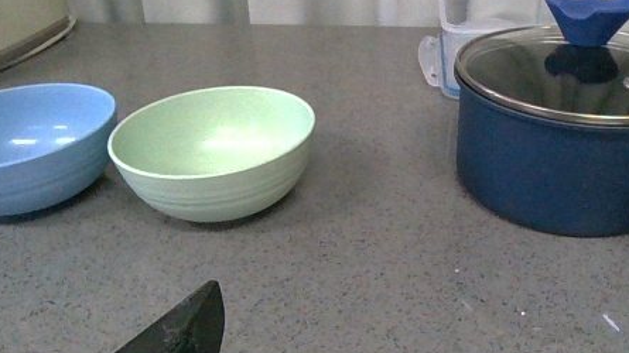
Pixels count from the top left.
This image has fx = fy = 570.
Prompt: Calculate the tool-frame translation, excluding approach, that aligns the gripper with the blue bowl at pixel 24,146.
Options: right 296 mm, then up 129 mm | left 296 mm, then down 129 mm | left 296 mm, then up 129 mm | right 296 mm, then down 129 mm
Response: left 296 mm, then down 129 mm

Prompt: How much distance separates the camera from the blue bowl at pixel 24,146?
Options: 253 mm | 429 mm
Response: 429 mm

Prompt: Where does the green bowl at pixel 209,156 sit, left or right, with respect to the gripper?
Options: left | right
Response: left

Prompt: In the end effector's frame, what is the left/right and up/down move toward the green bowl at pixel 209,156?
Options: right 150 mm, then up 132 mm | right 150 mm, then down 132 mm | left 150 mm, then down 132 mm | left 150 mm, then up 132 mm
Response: left 150 mm, then down 132 mm

